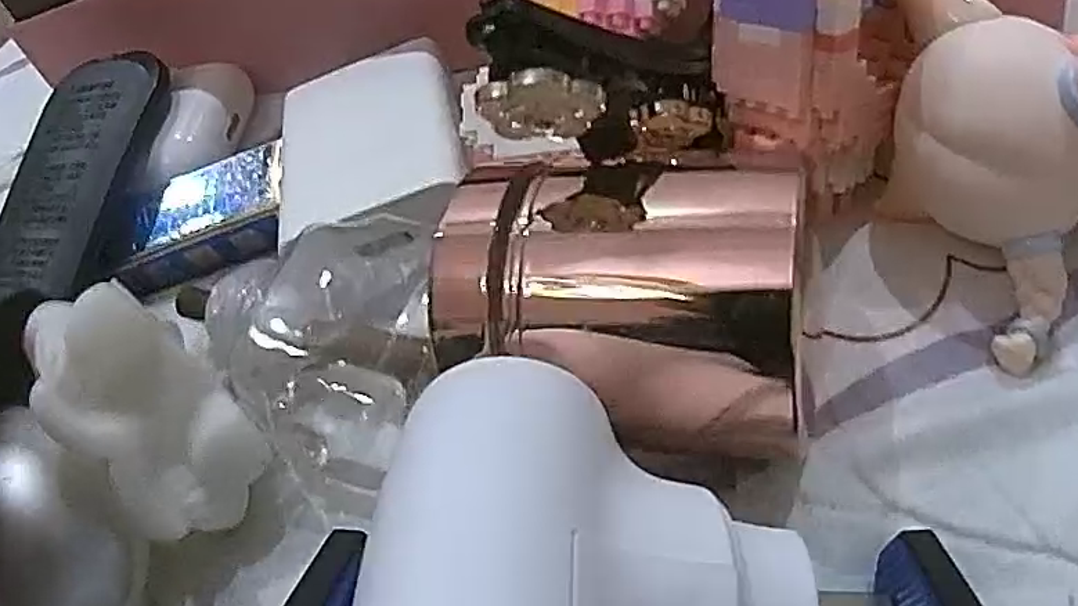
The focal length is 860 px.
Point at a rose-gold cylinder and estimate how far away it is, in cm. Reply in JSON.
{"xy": [660, 282], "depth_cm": 11.1}
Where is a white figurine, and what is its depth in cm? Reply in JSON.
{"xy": [123, 395], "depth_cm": 11.8}
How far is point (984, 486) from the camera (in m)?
0.122
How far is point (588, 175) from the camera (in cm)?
12.2
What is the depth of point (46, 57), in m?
0.206
